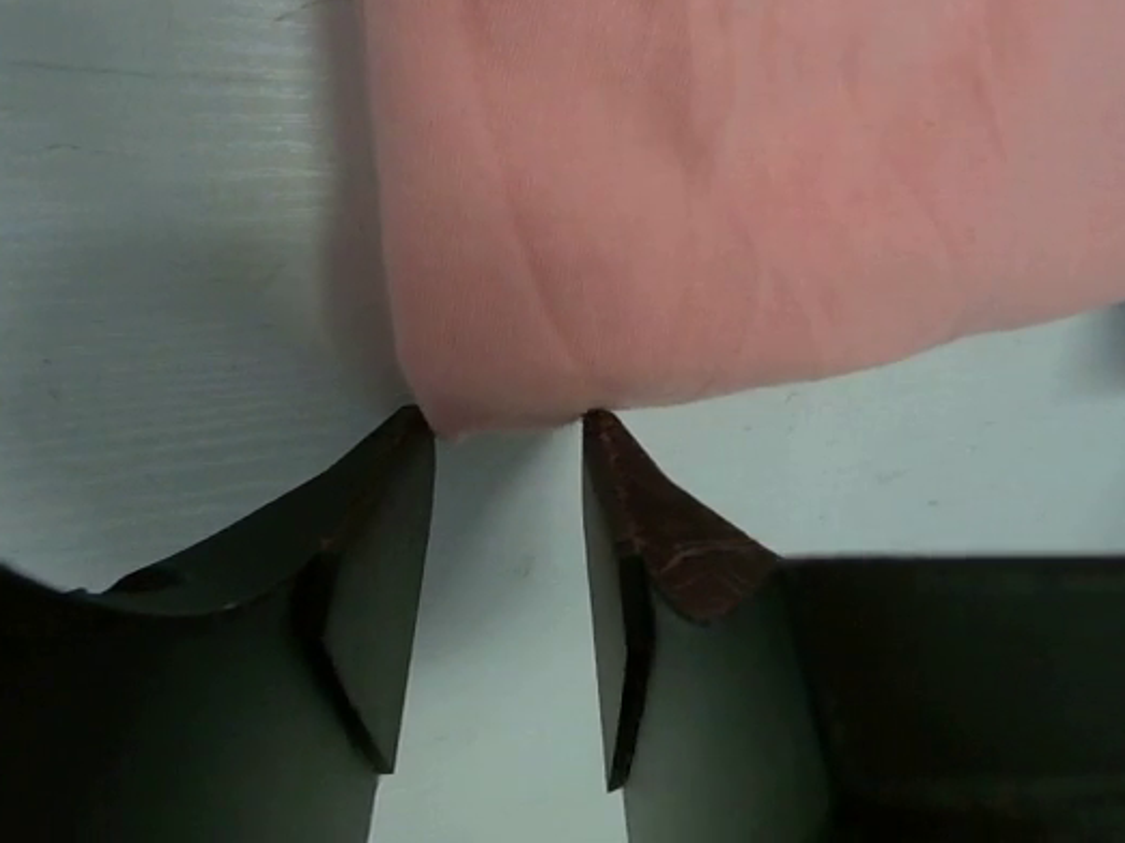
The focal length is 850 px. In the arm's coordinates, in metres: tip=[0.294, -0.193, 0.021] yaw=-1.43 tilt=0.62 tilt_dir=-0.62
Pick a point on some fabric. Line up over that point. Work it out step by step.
Fabric: pixel (756, 99)
Going straight down, the gripper lands at: (506, 429)
Offset right in the image ≈ 0.045 m
Offset up in the image ≈ 0.054 m
Image right, in the arm's axes = (cos(yaw), sin(yaw)) = (cos(-1.43), sin(-1.43)) = (0.140, -0.990)
Image up, in the arm's axes = (-sin(yaw), cos(yaw)) = (0.990, 0.140)
Move = offset right · image right + offset up · image up = 0.045 · (0.140, -0.990) + 0.054 · (0.990, 0.140) = (0.060, -0.037) m
Goal = tip + move = (0.294, -0.193) + (0.060, -0.037) = (0.354, -0.230) m
Length of the move = √(0.060² + (-0.037)²) = 0.070 m
Already lined up (within 0.02 m)? 0.070 ≥ 0.02, so no
